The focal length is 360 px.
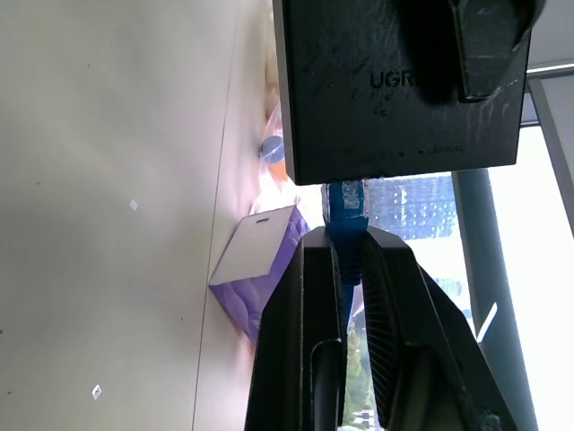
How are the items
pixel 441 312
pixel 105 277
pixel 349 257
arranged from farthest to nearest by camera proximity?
pixel 105 277 > pixel 349 257 > pixel 441 312

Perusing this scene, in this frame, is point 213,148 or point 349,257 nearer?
point 349,257

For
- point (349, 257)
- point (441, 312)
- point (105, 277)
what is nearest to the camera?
point (441, 312)

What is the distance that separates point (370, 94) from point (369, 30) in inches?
0.47

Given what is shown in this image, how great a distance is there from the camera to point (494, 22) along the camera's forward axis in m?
0.062

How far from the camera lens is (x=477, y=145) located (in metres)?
0.072

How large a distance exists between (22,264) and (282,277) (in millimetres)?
103

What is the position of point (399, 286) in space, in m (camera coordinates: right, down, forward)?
(0.022, 0.014, 0.067)

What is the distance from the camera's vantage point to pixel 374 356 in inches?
2.84

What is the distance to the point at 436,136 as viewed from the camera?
71 mm

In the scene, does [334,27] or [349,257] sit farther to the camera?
[349,257]

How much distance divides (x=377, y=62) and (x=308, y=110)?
1.6 centimetres

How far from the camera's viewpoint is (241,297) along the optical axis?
0.283 metres

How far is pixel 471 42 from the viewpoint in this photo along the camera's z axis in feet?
0.209

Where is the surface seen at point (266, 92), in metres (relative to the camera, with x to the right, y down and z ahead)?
(-0.022, -0.175, 0.508)

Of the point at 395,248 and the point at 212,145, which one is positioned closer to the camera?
the point at 395,248

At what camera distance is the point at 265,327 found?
0.065 m

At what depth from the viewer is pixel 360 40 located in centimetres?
6.8

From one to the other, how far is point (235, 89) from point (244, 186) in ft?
0.338

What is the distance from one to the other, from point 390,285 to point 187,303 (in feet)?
0.660

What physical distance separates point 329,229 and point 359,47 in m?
0.041

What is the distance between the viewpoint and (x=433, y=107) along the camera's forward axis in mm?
70

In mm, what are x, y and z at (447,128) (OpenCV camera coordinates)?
(33, -17, 71)
